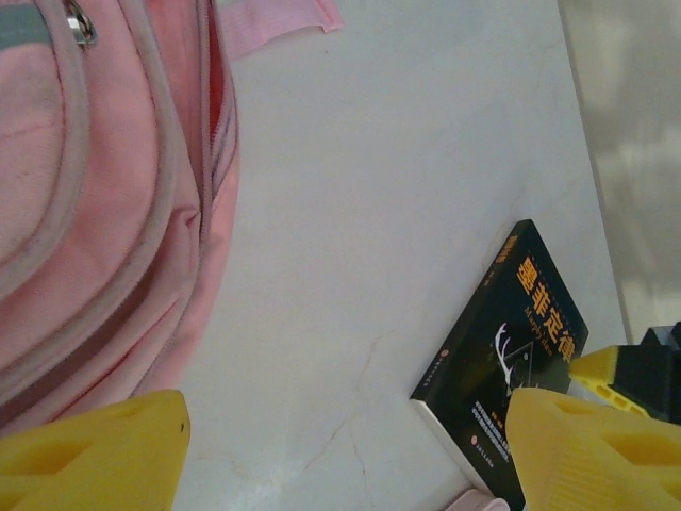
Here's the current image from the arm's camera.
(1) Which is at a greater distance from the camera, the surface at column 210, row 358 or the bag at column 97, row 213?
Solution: the surface at column 210, row 358
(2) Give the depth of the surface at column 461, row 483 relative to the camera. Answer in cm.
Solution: 31.0 centimetres
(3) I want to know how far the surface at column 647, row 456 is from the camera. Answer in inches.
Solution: 2.8 inches
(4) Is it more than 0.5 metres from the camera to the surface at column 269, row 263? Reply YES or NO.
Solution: NO
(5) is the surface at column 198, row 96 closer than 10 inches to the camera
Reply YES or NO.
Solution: YES
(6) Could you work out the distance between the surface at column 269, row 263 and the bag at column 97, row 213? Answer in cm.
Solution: 9.2 centimetres
